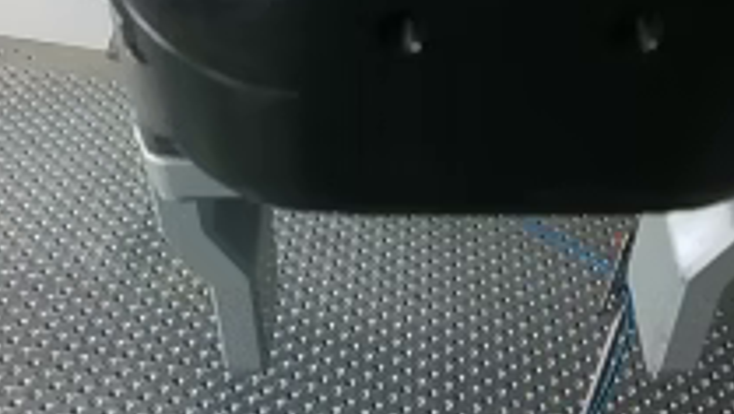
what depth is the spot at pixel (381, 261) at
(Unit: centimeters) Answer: 88.3 centimeters from the camera.
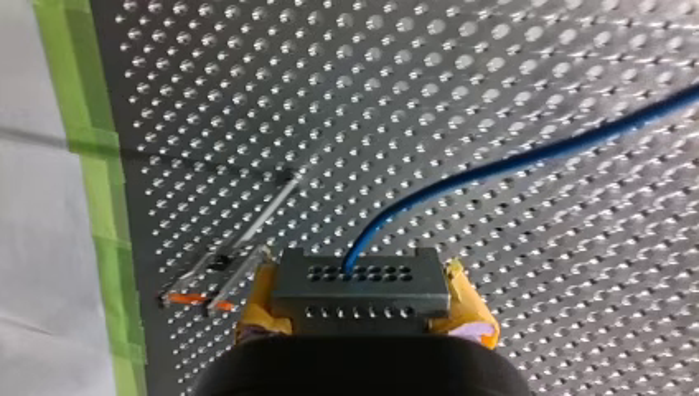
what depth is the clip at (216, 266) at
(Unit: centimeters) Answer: 28.9 centimeters from the camera.
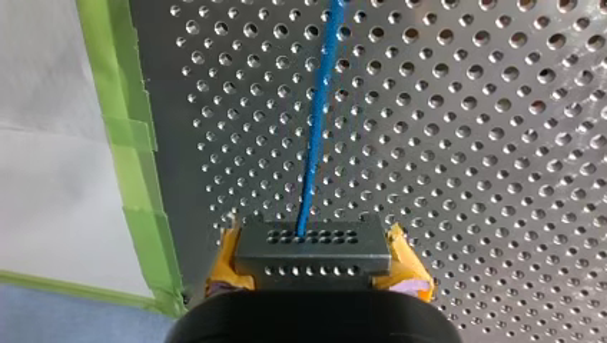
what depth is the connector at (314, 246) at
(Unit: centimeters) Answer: 11.6 centimeters from the camera.
